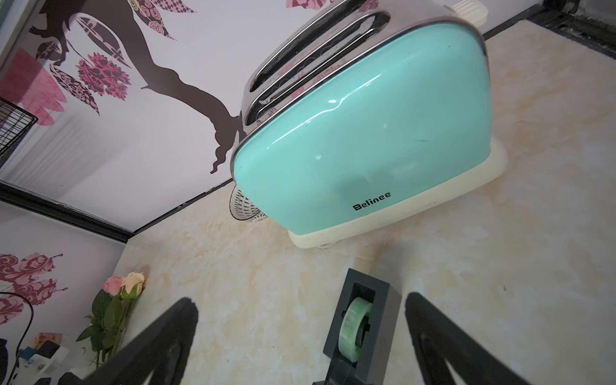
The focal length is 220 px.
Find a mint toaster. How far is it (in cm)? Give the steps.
Pixel: (369, 141)
Edges: (231, 156), (488, 71)
Span in pixels = √((488 - 231)² + (156 - 71)²) = 271 px
Real span ≈ 22.6 cm
Distance from the camera = focal length × real span / span in pixels = 220 × 22.6 / 271 = 18.3 cm
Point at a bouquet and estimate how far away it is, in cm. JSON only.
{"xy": [118, 294], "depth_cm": 51.9}
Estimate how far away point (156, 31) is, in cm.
37.0
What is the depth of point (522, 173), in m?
0.236
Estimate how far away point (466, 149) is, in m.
0.206
